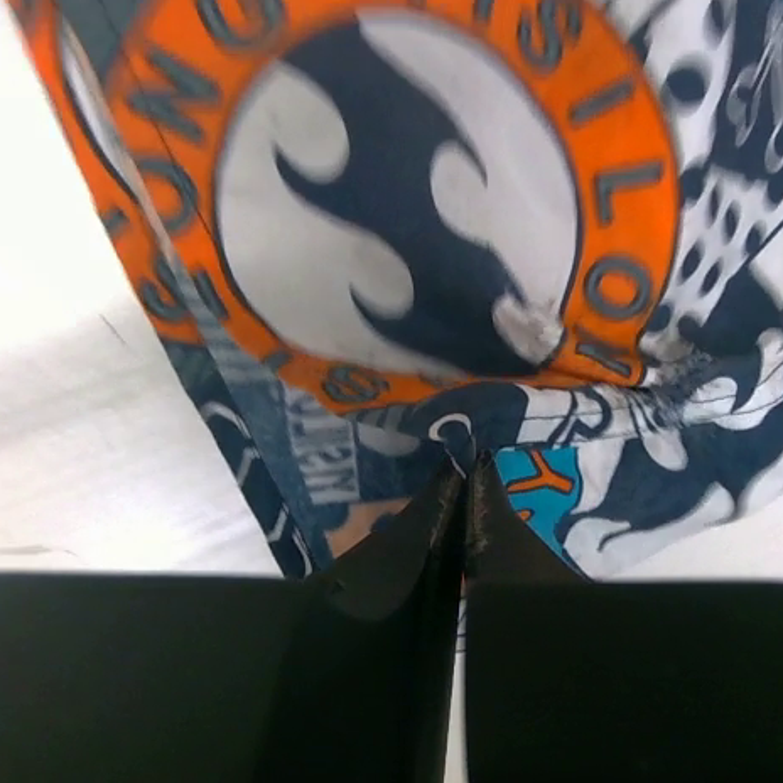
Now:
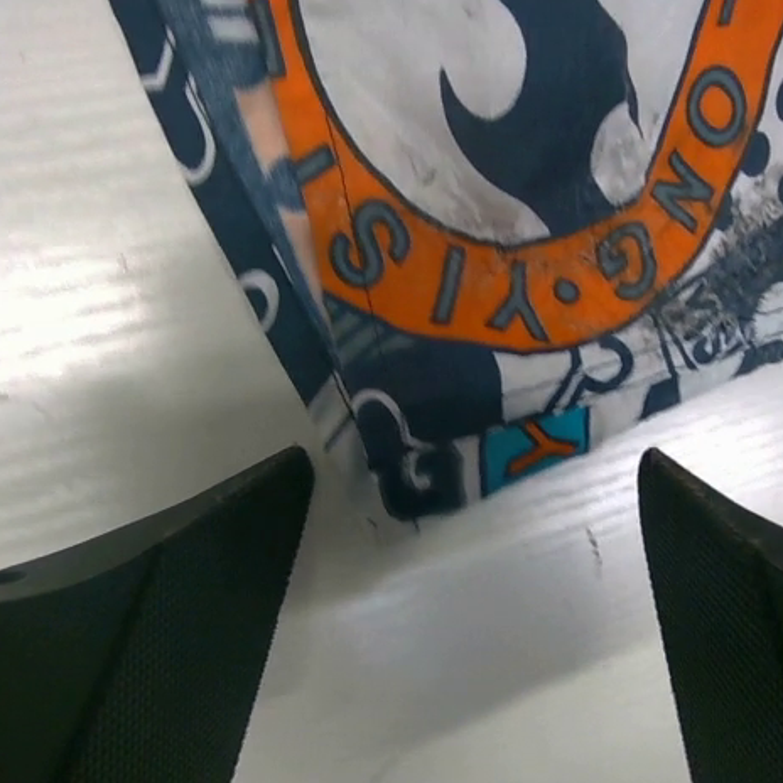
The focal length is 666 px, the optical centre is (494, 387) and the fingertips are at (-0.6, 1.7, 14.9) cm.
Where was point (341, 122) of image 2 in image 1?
[286, 337]
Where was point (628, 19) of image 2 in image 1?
[496, 241]
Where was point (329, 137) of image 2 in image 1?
[281, 346]
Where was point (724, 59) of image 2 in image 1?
[614, 251]
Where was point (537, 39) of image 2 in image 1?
[416, 268]
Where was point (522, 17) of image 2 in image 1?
[403, 254]
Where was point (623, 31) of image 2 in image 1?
[491, 251]
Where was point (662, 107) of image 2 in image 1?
[556, 291]
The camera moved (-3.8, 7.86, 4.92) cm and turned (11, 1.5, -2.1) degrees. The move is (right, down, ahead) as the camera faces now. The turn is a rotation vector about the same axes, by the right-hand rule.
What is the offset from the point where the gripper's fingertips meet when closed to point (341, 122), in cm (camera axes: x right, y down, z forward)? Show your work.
In image 1: (286, 337)
Lens distortion: small
Corrected for the turn = (286, 337) rotated by (-11, -1.5, 2.1) degrees = (266, 457)
Parallax in y = 457 - 122 = 335 px
Pixels from centre = 457 - 387 = 70 px
Depth = (focal length * move down - pixels from centre * move ahead) / parallax = (666 * 7.86 - 70 * 4.92) / 335 = (5234.76 - 344.4) / 335 = 4890.36 / 335 = 14.6 cm
Right of the camera = (x - centre x) * depth / focal length = (341 - 494) * 14.6 / 666 = -3.4 cm
Down from the camera = (y - centre y) * depth / focal length = (122 - 387) * 14.6 / 666 = -5.8 cm
From the fingertips = (right, down, depth) - fingertips = (-3.4, -5.8, 14.6) - (-0.6, 1.7, 14.9) = (-2.8, -7.5, -0.3) cm
If I closed now, would that point be between the fingertips? no
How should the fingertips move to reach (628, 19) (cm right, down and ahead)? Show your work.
In image 1: (496, 241)
Lens distortion: small
Corrected for the turn = (496, 241) rotated by (-11, -1.5, 2.1) degrees = (482, 371)
Parallax in y = 371 - 19 = 352 px
Pixels from centre = 371 - 387 = -16 px
Depth = (focal length * move down - pixels from centre * move ahead) / parallax = (666 * 7.86 - (-16) * 4.92) / 352 = (5234.76 - (-78.72)) / 352 = 5313.48 / 352 = 15.1 cm
Right of the camera: about 3.1 cm
Down from the camera: about -8.5 cm
From the fingertips = (right, down, depth) - fingertips = (3.1, -8.5, 15.1) - (-0.6, 1.7, 14.9) = (3.7, -10.2, 0.2) cm
If I closed now, would that point be between the fingertips? no
